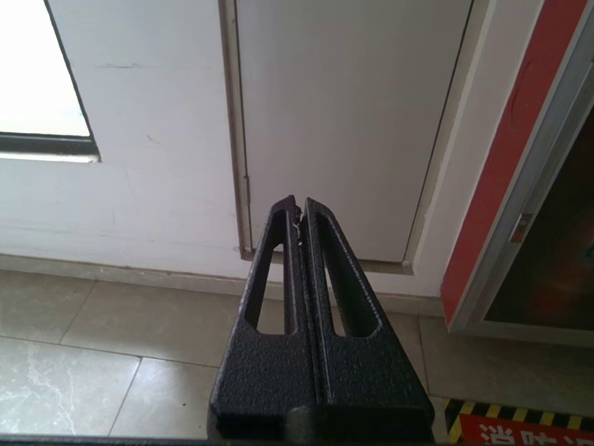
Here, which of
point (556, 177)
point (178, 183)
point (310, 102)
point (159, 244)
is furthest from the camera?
point (159, 244)

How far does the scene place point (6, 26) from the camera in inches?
40.14

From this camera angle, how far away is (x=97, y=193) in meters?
1.254

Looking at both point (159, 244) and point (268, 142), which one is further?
point (159, 244)

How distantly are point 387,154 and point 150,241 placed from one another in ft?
2.665

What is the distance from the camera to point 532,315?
1151 mm

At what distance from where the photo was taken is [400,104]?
1.041m

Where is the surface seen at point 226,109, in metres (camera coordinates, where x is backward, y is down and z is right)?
(-1.051, -0.292, -0.182)

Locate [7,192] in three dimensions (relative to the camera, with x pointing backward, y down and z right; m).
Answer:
(-1.294, -0.101, -0.964)

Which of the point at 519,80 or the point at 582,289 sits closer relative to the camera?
the point at 519,80

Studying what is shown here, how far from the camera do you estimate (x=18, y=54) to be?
106.3 cm

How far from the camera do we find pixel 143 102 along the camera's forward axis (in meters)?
1.050

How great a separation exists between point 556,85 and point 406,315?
86.6 centimetres

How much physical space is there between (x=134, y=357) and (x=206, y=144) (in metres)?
0.725

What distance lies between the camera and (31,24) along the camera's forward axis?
1.008m

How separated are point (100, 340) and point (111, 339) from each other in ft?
0.116

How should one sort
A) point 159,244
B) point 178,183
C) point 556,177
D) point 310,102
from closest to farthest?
point 556,177
point 310,102
point 178,183
point 159,244

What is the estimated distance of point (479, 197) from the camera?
3.566 ft

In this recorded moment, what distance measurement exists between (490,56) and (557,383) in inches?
38.10

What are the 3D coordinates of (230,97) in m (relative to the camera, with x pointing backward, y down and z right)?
(-1.054, -0.321, -0.173)

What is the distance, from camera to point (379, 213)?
4.106ft

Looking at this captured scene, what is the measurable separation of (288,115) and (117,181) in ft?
1.845
